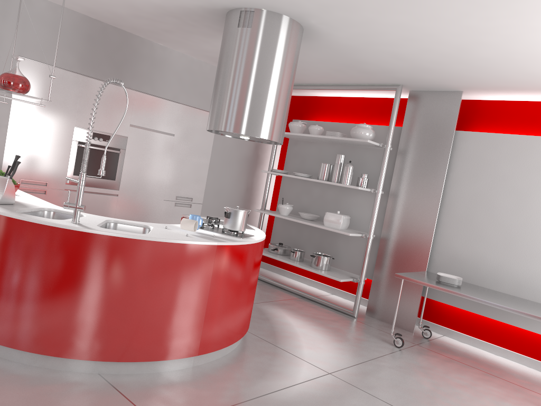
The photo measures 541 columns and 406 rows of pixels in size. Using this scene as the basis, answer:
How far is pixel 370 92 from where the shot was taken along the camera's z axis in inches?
226

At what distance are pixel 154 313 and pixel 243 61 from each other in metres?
1.96

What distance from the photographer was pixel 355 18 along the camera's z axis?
3381 mm

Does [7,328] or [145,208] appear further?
[145,208]

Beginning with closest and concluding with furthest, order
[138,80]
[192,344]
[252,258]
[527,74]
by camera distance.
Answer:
[192,344] → [252,258] → [527,74] → [138,80]

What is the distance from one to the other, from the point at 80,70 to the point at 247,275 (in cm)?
277

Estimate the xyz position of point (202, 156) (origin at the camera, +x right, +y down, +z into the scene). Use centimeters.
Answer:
(-86, -59, 594)

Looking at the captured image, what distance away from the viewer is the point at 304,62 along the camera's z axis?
486 centimetres

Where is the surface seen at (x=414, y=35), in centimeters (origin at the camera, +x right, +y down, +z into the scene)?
(108, -125, 350)

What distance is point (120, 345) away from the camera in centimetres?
285

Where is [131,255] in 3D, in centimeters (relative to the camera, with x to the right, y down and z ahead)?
(-84, 31, 281)

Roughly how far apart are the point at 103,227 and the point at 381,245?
3278 mm

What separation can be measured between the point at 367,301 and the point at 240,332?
2.63 meters

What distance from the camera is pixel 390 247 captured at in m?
5.27

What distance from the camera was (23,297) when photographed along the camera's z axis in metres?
2.76

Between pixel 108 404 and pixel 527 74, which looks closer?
pixel 108 404

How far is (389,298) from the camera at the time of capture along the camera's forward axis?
5.23 metres

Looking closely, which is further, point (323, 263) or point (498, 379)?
point (323, 263)

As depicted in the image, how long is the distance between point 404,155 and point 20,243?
3.95 metres

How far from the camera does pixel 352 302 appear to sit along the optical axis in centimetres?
592

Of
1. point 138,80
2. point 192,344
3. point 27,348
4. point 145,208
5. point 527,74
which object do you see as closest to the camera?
point 27,348

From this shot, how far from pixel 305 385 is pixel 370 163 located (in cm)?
309

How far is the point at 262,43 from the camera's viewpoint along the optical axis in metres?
3.55
